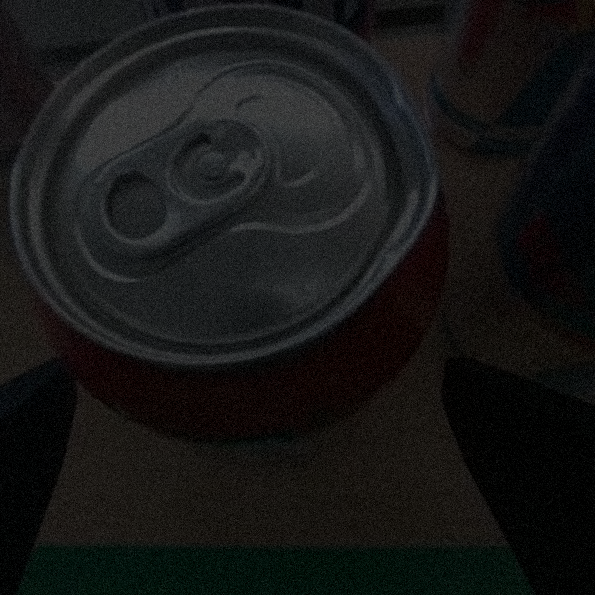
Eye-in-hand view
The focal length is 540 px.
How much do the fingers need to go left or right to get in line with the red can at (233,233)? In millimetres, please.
9 millimetres left
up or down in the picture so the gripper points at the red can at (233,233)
up
